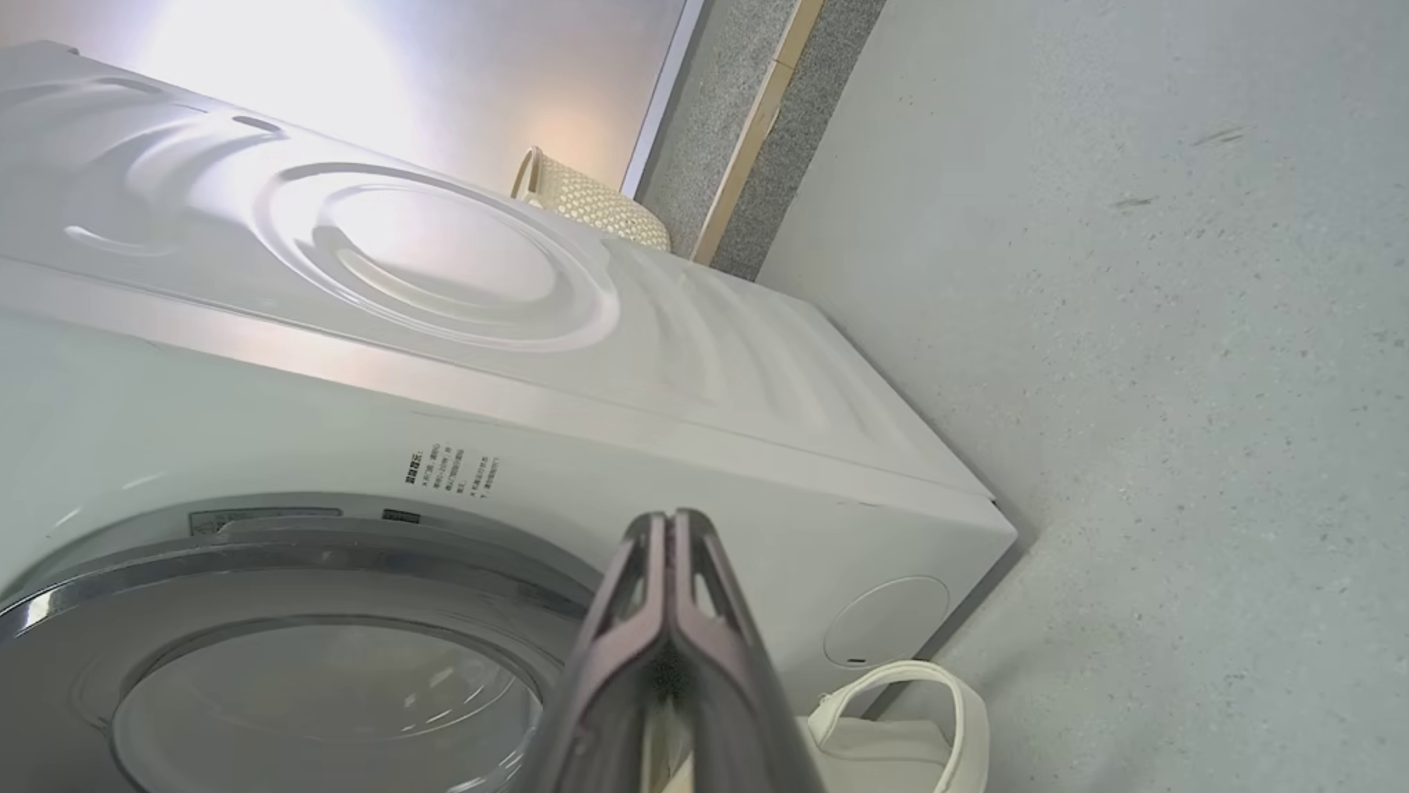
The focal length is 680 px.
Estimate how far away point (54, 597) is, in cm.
35.2
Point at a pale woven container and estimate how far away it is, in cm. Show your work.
Location: (594, 195)
Edge pixels: (518, 170), (663, 224)
Apparent span = √((663 - 518)² + (224 - 170)²) = 155 px
Actual span ≈ 24.1 cm
Distance from the camera = focal length · actual span / apparent span = 680 · 24.1 / 155 = 105.7 cm
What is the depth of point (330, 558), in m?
0.370
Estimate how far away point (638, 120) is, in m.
1.316
